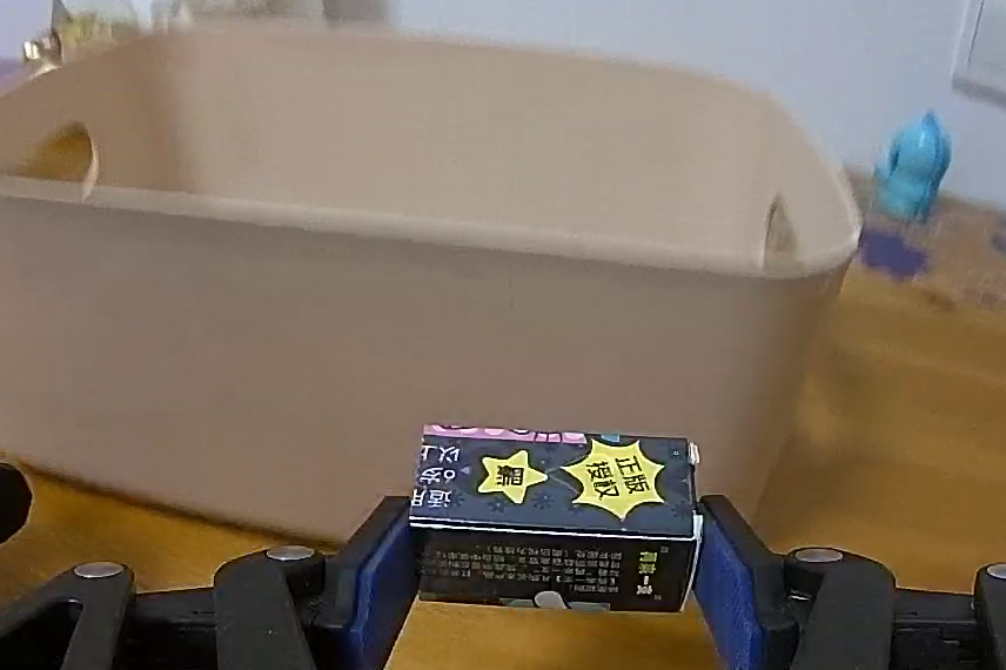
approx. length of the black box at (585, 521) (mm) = 44
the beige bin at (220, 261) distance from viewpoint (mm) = 198
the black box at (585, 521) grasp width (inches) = 1.1
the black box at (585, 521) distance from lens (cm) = 13.0
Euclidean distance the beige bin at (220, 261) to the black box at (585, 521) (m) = 0.116
